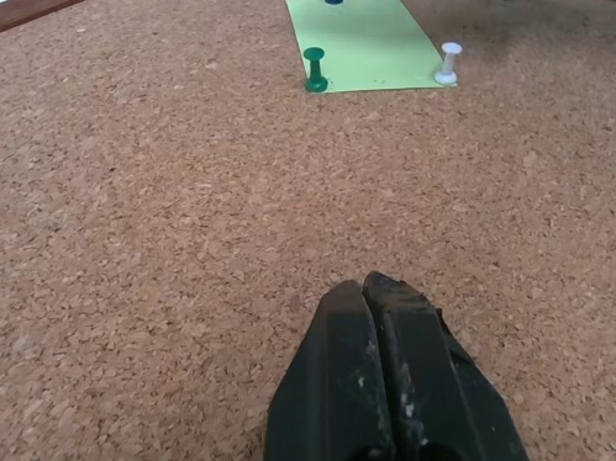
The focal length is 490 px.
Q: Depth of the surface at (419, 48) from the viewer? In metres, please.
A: 0.187m.
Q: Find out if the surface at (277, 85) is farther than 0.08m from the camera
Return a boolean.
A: True
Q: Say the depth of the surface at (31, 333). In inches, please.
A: 4.0in.
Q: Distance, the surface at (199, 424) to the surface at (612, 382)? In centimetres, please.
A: 8.2cm.
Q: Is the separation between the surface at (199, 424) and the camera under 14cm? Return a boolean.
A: True
